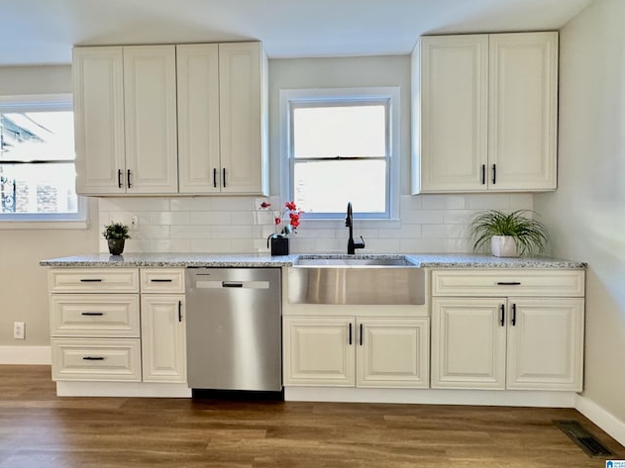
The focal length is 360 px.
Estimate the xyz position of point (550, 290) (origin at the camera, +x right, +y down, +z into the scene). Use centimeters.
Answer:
(139, 33, 210)

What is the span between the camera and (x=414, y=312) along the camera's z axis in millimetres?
2175

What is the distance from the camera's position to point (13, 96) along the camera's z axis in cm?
288

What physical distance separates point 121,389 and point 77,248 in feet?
4.02

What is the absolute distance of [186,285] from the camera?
7.34ft

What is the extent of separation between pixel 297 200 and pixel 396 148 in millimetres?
865

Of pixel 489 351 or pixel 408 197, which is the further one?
pixel 408 197

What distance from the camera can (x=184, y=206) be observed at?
2.82 meters

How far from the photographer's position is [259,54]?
246cm

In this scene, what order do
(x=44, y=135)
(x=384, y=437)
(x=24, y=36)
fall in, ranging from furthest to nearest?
(x=44, y=135) > (x=24, y=36) > (x=384, y=437)

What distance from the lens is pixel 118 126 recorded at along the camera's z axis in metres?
2.51

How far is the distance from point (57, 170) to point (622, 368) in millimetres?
4016

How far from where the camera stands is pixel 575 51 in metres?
2.17

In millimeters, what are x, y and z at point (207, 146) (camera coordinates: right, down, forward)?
(-729, -606, 2495)

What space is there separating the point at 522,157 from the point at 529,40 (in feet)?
2.50

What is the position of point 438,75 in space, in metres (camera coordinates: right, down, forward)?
(0.84, -1.06, 2.39)

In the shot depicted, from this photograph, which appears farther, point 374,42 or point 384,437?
point 374,42

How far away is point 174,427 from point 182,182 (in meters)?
1.53

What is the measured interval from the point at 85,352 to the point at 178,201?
3.96ft

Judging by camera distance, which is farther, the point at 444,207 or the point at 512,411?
the point at 444,207

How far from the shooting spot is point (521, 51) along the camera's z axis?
7.65 ft

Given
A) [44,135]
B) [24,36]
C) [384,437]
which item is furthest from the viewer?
[44,135]

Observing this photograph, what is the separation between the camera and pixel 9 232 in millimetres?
2903
